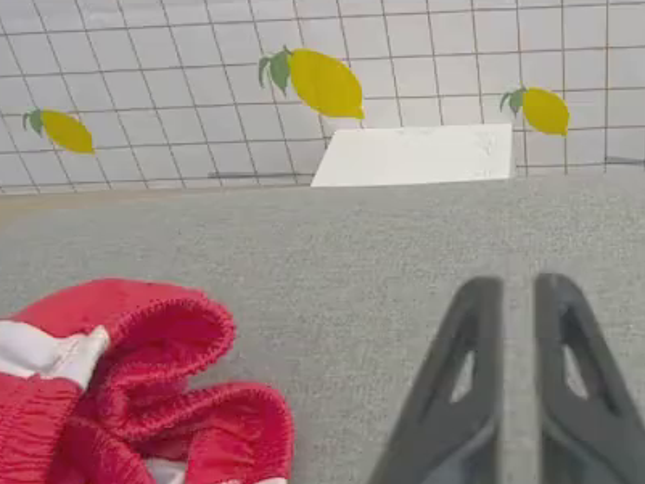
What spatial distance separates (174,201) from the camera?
19.36 inches

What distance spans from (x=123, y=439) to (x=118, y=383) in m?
0.019

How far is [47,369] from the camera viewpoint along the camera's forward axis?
0.863 ft

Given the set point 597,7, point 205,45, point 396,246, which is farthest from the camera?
point 205,45

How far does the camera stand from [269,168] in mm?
1038

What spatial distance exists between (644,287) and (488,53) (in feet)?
1.995

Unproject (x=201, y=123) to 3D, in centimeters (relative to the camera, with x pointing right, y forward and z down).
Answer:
(-14.4, 102.0, -14.8)

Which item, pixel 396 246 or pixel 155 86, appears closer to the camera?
pixel 396 246

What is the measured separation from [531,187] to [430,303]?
0.377 ft

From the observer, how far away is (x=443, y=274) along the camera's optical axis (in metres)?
0.357

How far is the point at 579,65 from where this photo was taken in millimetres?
858

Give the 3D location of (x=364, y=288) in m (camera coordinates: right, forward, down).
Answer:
(0.019, 0.361, 0.021)

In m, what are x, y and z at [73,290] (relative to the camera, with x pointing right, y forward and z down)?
(-0.086, 0.298, 0.017)

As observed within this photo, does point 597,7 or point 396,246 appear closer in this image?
point 396,246

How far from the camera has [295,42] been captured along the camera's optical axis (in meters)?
0.923

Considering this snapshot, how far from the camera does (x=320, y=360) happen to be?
1.064ft

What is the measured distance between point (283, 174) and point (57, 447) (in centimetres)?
79.6

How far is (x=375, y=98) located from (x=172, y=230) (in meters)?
0.536

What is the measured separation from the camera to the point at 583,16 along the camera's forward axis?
826 millimetres

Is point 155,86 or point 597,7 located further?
point 155,86

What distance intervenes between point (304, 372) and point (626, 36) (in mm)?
671

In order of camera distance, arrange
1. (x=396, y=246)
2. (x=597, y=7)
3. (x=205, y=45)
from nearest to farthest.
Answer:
(x=396, y=246)
(x=597, y=7)
(x=205, y=45)

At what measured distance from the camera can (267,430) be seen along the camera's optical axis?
11.15 inches
